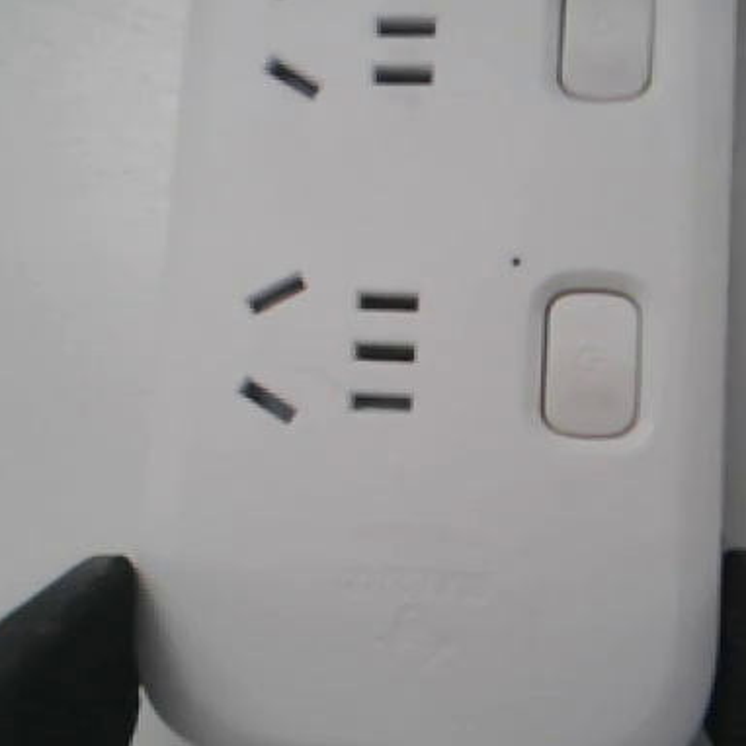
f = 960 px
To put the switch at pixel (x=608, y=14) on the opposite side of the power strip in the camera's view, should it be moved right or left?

Left

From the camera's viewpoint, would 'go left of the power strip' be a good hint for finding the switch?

No

